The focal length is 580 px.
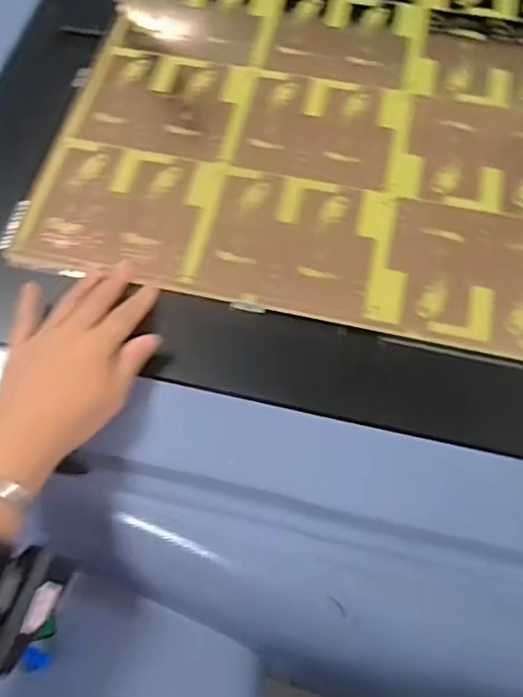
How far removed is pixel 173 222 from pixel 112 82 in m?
0.175

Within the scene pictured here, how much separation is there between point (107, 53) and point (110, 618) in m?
0.507

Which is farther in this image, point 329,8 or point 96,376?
point 329,8

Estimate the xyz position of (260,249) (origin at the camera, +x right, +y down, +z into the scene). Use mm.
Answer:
(-1, -84, 477)

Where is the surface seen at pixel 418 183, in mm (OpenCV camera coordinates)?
(137, -146, 501)

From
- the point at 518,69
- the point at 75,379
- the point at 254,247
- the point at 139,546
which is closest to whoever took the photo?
the point at 75,379

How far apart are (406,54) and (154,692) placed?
23.13 inches

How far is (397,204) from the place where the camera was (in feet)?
1.622

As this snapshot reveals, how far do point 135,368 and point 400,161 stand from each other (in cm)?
29.6

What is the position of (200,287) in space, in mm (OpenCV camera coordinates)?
(-48, -51, 462)

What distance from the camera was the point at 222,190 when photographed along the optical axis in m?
0.501

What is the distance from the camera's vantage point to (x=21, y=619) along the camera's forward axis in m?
0.346

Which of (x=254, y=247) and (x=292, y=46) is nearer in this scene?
(x=254, y=247)

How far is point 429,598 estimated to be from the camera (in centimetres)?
41.3

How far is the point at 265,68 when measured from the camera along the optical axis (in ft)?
1.826

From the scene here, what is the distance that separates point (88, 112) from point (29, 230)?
0.136 meters

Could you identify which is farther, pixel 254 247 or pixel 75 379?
pixel 254 247

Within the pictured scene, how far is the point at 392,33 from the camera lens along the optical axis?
0.568m

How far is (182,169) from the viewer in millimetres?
513

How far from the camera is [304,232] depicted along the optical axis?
48.4 cm

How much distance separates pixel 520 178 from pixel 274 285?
24.1 cm

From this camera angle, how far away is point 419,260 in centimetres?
47.4

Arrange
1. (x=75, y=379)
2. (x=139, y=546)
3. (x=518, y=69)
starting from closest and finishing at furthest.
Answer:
1. (x=75, y=379)
2. (x=139, y=546)
3. (x=518, y=69)
